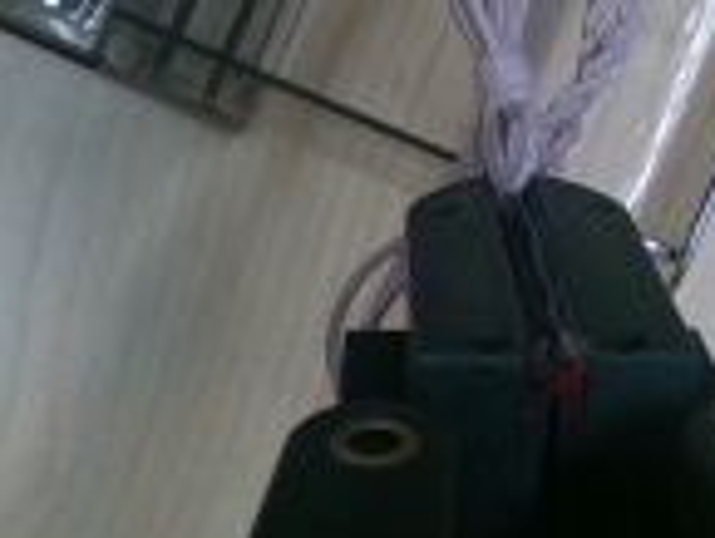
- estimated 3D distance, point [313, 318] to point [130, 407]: 4.6 centimetres.
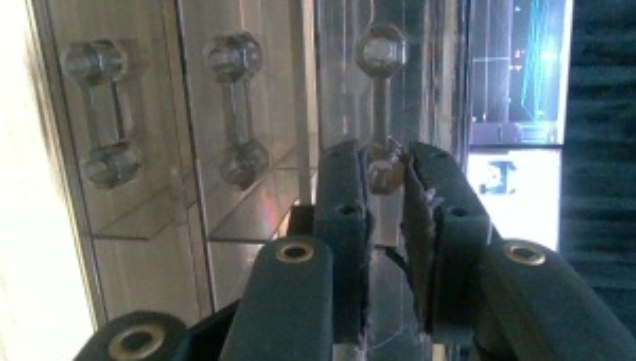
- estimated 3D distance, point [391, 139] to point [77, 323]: 10.3 centimetres.
